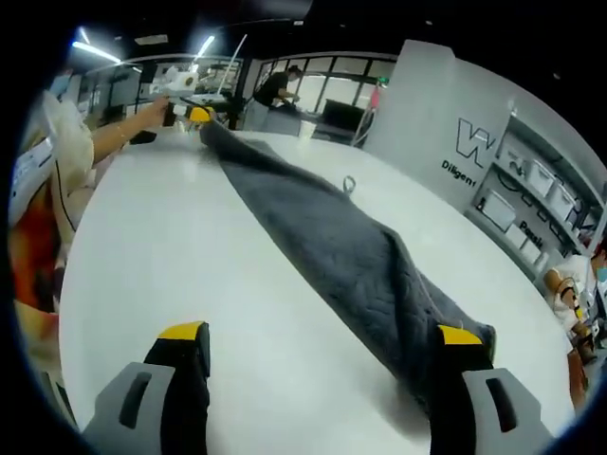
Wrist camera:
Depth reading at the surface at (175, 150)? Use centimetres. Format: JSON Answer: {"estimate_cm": 38.6}
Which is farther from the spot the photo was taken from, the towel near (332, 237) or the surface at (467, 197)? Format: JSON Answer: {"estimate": "surface at (467, 197)"}
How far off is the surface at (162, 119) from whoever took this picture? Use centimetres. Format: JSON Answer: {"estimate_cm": 32.3}
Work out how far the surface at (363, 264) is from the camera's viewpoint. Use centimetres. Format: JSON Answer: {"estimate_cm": 23.1}
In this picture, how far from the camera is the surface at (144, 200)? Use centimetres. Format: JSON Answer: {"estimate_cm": 21.1}
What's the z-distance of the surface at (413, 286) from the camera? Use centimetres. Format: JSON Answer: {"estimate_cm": 19.4}
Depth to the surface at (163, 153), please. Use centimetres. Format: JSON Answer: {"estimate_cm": 35.7}
